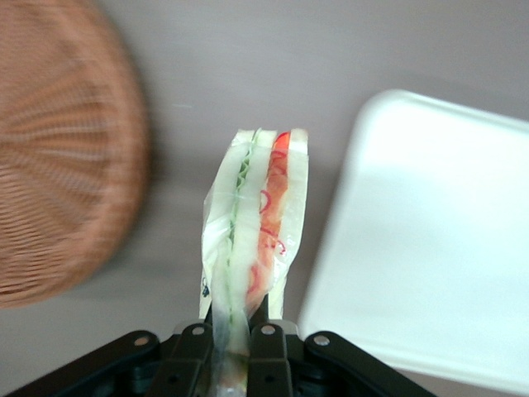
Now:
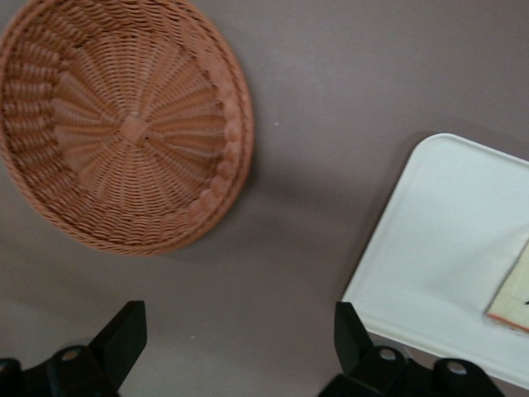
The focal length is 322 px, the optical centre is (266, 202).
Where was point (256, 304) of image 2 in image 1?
hidden
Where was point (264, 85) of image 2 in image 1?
[161, 55]
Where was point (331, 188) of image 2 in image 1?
hidden
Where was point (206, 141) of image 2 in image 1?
[91, 140]
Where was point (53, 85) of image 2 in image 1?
out of view
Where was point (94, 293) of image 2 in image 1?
out of view
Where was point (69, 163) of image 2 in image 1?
out of view
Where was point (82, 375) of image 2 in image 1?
on the gripper
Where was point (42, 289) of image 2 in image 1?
out of view
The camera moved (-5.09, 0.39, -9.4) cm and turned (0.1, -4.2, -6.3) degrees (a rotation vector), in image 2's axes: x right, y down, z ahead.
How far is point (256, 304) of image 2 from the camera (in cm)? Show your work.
Match in image 1: hidden, so can't triangulate
Depth ≈ 44.1 cm
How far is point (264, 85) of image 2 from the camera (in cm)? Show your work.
Match in image 1: (161, 55)
Lens distortion: small
Without the rotation = (161, 55) rotated by (-0.1, 4.2, 6.3) degrees = (203, 49)
Shift in x = 203 - 264 = -61 px
Pixels from centre = 203 - 266 = -63 px
Depth = (focal length * move right - pixels from centre * move ahead) / shift = (322 * (-5.09) - (-63) * (-9.4)) / (-61) = (-1638.98 - 592.2) / (-61) = -2231.18 / (-61) = 36.6 cm
